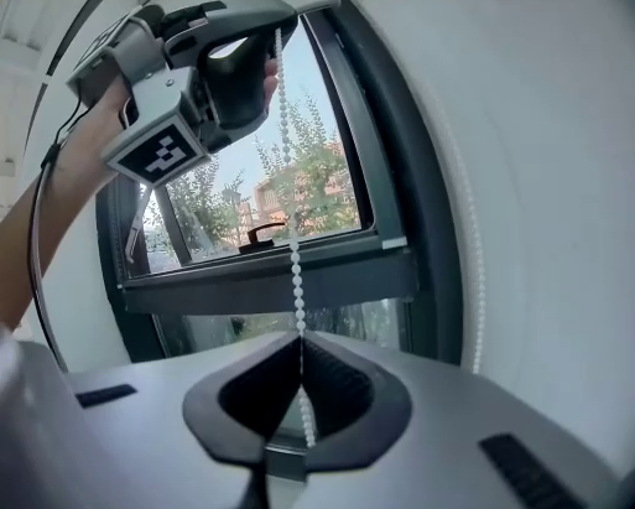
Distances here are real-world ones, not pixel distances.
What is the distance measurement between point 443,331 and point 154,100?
32.7cm

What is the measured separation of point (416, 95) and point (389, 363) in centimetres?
26.4

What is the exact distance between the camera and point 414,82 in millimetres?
156

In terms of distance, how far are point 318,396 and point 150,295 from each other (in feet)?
1.572

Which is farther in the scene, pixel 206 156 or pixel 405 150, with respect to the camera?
pixel 405 150

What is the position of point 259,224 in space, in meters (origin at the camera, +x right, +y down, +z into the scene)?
(-0.168, -0.085, 0.518)

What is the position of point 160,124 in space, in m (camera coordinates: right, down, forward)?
(-0.081, -0.067, 0.064)

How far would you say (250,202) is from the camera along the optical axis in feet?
1.645

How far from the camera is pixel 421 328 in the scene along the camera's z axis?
265mm

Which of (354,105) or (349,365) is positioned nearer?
(349,365)

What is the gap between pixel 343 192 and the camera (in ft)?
1.461

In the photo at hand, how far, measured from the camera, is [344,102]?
21.9cm

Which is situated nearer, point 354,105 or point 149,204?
point 354,105

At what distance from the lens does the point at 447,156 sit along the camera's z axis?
16.1 centimetres

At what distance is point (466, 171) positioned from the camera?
0.140 m

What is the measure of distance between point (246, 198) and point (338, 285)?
38.6cm

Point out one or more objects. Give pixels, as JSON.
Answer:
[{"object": "chain", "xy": [296, 261]}]

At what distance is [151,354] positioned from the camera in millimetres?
435
